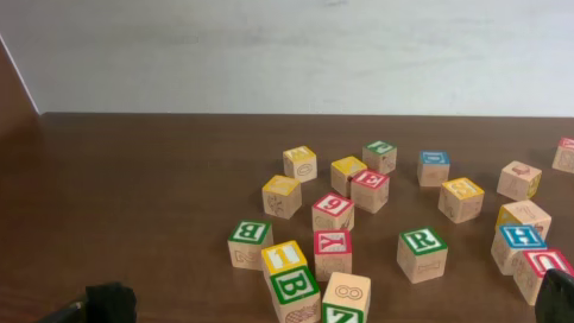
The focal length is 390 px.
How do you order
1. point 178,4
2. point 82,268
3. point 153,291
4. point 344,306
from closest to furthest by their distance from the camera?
point 344,306 < point 153,291 < point 82,268 < point 178,4

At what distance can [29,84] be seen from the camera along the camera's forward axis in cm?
69.3

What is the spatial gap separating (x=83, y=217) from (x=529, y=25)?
1.998 ft

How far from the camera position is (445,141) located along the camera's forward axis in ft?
1.687

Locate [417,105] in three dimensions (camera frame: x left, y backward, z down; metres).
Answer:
(-0.206, -0.590, -0.088)

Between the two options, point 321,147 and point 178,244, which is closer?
point 178,244

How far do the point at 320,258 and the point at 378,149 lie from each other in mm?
188

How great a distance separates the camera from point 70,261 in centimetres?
37.0

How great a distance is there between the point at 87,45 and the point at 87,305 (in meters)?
0.653

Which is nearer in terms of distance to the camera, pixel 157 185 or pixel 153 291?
pixel 153 291

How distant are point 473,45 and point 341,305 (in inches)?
17.44

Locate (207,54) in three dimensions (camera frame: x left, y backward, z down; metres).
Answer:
(0.120, -0.609, -0.165)

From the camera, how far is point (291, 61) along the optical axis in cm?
59.0

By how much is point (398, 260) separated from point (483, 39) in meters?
0.373

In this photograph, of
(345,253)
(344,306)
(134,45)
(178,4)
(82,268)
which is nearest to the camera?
(344,306)

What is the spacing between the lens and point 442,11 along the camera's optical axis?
51.6cm

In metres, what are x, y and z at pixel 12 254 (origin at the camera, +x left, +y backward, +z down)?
(0.257, -0.386, 0.088)

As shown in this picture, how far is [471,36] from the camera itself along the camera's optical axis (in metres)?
0.525

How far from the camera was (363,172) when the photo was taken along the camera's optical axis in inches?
15.99

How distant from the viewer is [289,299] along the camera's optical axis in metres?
0.270

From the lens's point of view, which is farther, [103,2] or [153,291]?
[103,2]

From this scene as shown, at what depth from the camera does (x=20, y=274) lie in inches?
14.21

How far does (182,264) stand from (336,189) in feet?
0.585
